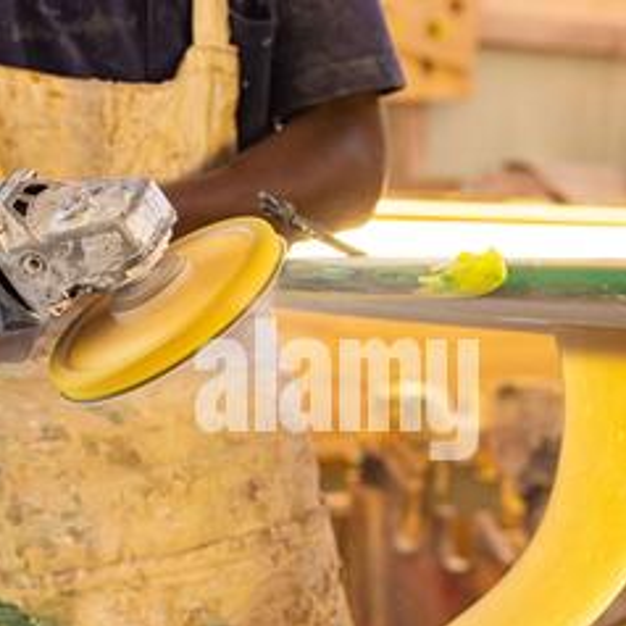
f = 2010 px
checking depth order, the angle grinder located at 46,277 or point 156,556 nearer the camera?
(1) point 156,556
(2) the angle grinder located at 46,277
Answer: (2)
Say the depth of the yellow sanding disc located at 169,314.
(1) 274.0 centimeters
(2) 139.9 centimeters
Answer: (2)
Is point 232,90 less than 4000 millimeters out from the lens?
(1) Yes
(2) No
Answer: (1)
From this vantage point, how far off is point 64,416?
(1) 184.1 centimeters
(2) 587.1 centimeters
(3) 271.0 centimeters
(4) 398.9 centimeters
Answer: (1)
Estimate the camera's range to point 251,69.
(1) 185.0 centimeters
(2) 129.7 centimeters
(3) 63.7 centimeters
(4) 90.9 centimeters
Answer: (1)
